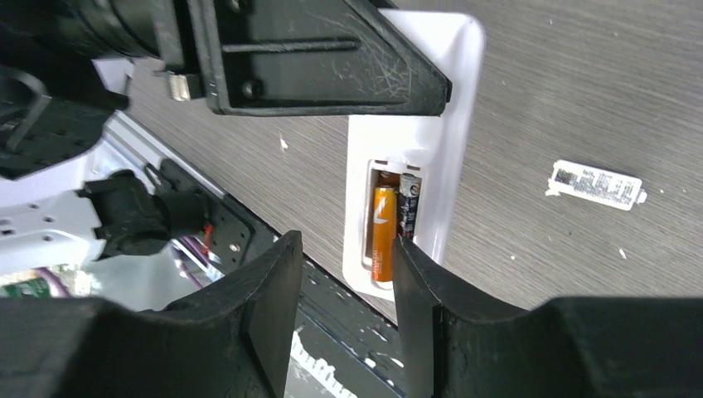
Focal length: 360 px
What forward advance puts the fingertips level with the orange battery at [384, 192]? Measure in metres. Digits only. 0.017
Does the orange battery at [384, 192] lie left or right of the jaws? right
